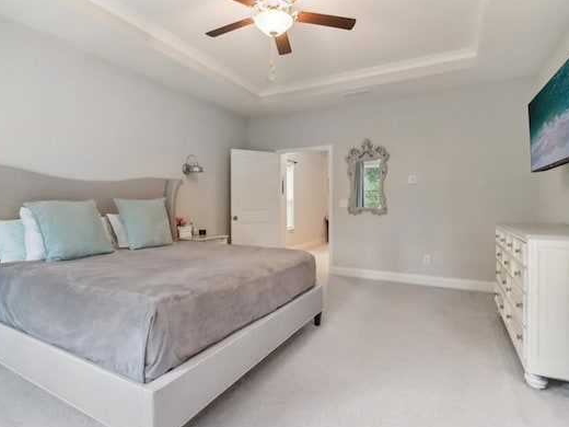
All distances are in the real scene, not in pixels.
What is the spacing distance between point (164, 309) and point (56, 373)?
0.74m

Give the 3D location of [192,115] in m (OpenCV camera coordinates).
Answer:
(-1.30, -1.37, 4.60)

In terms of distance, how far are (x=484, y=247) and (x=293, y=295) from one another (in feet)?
10.1

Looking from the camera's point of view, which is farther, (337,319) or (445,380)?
(337,319)

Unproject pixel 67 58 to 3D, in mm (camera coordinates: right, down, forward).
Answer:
(-2074, -1477, 3067)

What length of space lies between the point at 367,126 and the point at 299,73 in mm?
1348

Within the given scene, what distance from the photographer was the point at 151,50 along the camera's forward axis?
10.5 ft

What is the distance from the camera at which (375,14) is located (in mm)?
3006

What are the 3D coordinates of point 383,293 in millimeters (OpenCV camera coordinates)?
(1217, 995, 4188)

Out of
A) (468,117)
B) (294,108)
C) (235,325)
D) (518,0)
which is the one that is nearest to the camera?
(235,325)

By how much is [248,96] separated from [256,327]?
363 centimetres

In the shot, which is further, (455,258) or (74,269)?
(455,258)

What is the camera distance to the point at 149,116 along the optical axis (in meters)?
3.95

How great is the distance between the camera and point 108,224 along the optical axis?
3.20 meters

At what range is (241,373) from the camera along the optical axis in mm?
1869

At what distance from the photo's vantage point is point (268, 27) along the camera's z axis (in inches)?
97.4

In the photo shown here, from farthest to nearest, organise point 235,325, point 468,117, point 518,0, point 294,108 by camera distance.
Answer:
point 294,108, point 468,117, point 518,0, point 235,325

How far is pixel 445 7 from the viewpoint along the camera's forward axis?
2918 mm

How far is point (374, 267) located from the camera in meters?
5.00

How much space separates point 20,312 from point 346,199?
4.22 meters

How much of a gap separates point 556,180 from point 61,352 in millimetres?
4276

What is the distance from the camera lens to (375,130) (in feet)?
16.3
